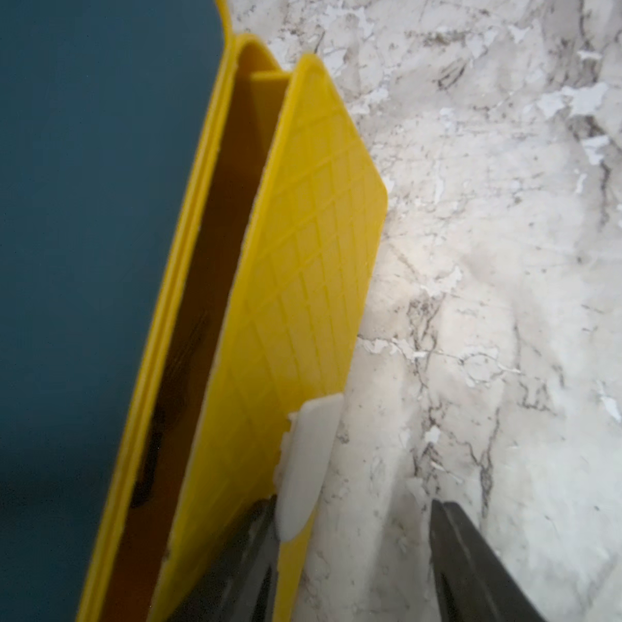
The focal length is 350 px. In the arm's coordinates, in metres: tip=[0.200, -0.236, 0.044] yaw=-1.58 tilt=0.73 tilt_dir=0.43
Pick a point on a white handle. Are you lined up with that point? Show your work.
White handle: at (308, 468)
Spot straight below the gripper: (387, 480)
Error right in the picture ≈ -0.015 m
Error up in the picture ≈ 0.010 m
Picture right, in the arm's axes = (cos(yaw), sin(yaw)) = (cos(-1.58), sin(-1.58)) = (-0.009, -1.000)
Picture up, in the arm's axes = (-sin(yaw), cos(yaw)) = (1.000, -0.009)
Move = error right × picture right + error up × picture up = -0.015 × (-0.009, -1.000) + 0.010 × (1.000, -0.009) = (0.010, 0.015) m
Target = tip + move = (0.200, -0.236) + (0.010, 0.015) = (0.210, -0.221) m
Length of the move = √(0.010² + 0.015²) = 0.018 m
Lined up (within 0.02 m)? 0.018 < 0.02, so yes
